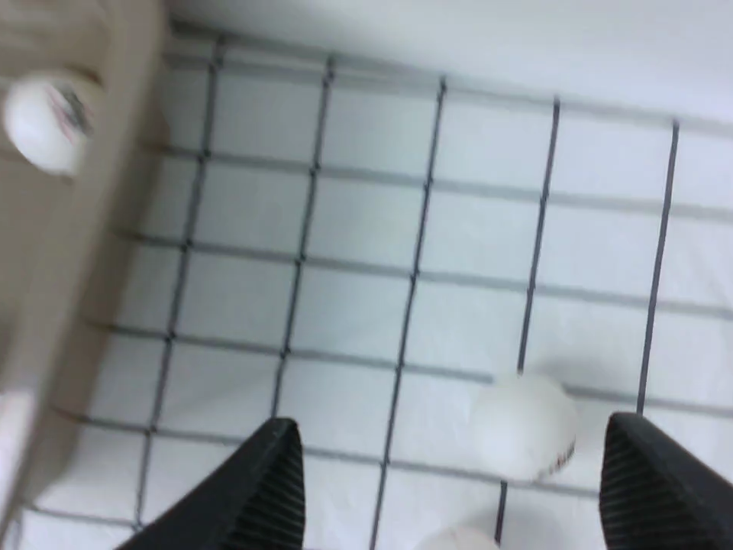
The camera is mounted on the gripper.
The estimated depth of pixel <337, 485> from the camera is 10.5in.
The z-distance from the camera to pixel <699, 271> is 9.9in.
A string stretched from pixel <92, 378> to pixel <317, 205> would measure 4.4in.
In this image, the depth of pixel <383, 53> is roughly 10.9in.
